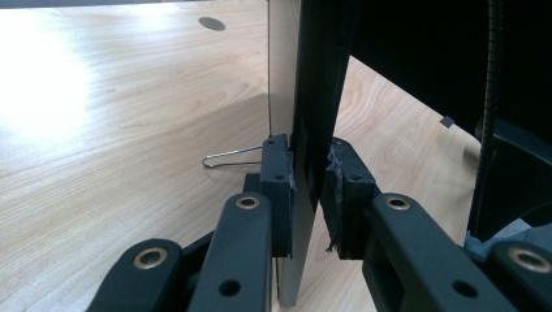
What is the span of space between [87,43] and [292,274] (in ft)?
1.25

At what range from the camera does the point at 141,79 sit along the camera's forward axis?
1.125 ft

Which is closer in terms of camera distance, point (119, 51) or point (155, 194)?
point (155, 194)

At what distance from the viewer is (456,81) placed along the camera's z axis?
682 millimetres

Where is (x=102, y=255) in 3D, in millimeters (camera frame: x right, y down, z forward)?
(-125, 72, 202)

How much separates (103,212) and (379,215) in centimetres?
22.4

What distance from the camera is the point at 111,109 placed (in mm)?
295

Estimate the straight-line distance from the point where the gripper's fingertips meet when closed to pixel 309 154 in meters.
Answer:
0.03

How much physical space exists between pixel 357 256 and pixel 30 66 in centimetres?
37.7

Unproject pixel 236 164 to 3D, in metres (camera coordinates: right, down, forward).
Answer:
(-0.043, 0.009, 0.303)

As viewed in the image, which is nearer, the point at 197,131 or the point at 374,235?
the point at 374,235

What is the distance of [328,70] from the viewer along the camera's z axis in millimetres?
70

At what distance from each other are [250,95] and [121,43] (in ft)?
0.61

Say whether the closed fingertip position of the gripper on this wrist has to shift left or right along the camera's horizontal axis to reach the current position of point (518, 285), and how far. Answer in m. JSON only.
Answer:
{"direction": "right", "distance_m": 0.036}

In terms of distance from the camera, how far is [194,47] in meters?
0.43

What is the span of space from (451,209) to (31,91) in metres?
0.51

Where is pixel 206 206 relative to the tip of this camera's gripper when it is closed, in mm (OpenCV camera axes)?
(-73, 44, 146)

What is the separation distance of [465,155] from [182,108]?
0.48m

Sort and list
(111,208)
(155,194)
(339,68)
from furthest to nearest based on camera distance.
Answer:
(155,194) > (111,208) > (339,68)

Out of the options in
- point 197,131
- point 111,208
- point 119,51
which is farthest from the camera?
point 119,51

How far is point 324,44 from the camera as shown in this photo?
0.217ft

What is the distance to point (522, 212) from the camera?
441mm

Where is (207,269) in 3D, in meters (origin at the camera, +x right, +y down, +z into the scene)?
(-0.013, 0.021, 0.053)

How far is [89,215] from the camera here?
0.22m

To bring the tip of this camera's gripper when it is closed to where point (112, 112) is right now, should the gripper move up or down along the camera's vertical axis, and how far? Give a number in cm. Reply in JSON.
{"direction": "up", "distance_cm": 4.8}

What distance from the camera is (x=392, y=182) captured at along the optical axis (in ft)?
1.23

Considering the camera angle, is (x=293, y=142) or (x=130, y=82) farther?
(x=130, y=82)
